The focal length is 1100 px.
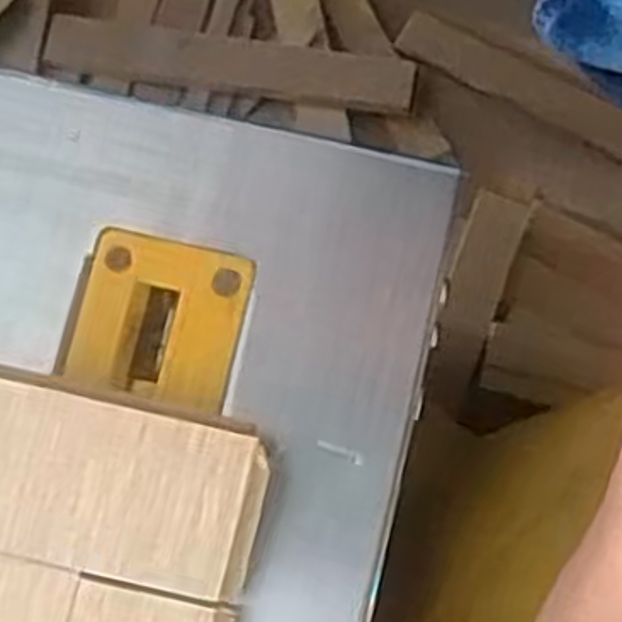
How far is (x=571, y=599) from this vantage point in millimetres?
238

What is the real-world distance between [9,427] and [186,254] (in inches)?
2.95

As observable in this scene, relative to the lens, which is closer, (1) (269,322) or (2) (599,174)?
(1) (269,322)

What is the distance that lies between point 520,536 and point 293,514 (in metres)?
0.093

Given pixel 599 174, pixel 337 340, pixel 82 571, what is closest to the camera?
pixel 82 571

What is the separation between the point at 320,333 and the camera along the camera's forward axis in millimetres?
334

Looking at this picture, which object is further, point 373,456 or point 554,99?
point 554,99

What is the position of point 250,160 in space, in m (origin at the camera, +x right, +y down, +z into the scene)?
(-0.019, -0.046, 0.341)

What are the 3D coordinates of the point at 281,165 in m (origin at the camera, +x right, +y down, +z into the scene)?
(-0.009, -0.045, 0.340)

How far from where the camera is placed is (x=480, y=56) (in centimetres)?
64.1

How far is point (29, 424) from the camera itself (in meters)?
0.304

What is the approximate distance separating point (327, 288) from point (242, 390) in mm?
40

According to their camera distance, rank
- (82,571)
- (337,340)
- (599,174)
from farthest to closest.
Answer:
(599,174) → (337,340) → (82,571)

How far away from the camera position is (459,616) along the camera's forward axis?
1.219 feet

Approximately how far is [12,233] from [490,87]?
367 mm

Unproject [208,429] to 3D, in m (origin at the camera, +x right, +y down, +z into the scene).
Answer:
(-0.028, 0.032, 0.303)

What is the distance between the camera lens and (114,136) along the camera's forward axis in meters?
0.347

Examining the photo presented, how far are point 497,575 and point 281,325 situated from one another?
0.386 feet

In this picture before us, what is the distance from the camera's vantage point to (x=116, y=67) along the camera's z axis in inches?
24.56

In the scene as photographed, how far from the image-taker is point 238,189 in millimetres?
341

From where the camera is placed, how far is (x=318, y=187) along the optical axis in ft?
1.108

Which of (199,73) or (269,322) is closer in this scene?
(269,322)

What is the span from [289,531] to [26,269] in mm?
112
